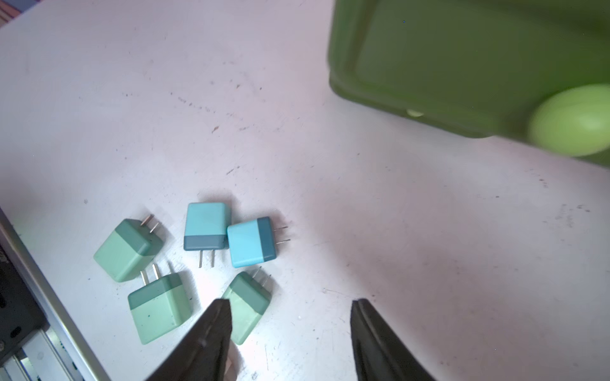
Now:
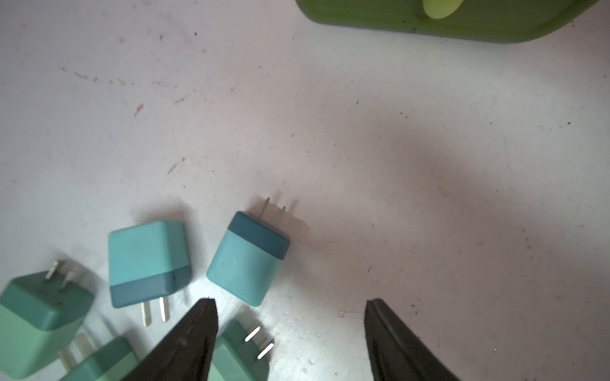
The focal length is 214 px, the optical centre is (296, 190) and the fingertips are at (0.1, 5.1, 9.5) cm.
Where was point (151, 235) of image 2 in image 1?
[215, 210]
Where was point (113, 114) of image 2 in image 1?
[198, 129]
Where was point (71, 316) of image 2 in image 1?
[151, 251]
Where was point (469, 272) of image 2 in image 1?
[414, 281]
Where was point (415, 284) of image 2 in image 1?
[377, 281]
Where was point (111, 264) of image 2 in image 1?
[187, 222]
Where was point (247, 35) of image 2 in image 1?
[294, 96]
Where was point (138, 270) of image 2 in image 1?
[203, 229]
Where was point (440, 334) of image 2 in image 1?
[392, 319]
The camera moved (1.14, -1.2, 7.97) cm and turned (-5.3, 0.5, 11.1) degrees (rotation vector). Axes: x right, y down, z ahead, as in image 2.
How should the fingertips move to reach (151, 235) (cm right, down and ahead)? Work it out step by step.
Match in image 1: (215, 210)
Lens distortion: small
With the camera's turn undone = (215, 210) rotated by (5.3, -0.5, -11.1) degrees = (217, 206)
Shift in x = 217 - 151 = 66 px
Pixels from centre = 217 - 296 = -79 px
Depth = (focal length * move right - pixels from centre * move ahead) / shift = (214 * 1.14 - (-79) * 7.97) / 66 = (243.96 - (-629.63)) / 66 = 873.59 / 66 = 13.2 cm
Right of the camera ≈ -9.0 cm
Down from the camera ≈ 2.6 cm
Offset = (right, down, depth) - fingertips = (-9.0, 2.6, 13.2) - (0.1, 5.1, 9.5) = (-9.1, -2.5, 3.7) cm
Between the fingers? no
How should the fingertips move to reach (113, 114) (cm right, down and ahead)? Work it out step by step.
Match in image 1: (198, 129)
Lens distortion: small
With the camera's turn undone = (198, 129) rotated by (5.3, -0.5, -11.1) degrees = (181, 128)
Shift in x = 181 - 113 = 68 px
Pixels from centre = 181 - 296 = -115 px
Depth = (focal length * move right - pixels from centre * move ahead) / shift = (214 * 1.14 - (-115) * 7.97) / 68 = (243.96 - (-916.55)) / 68 = 1160.51 / 68 = 17.1 cm
Right of the camera ≈ -14.6 cm
Down from the camera ≈ -5.7 cm
Offset = (right, down, depth) - fingertips = (-14.6, -5.7, 17.1) - (0.1, 5.1, 9.5) = (-14.7, -10.8, 7.6) cm
Between the fingers? no
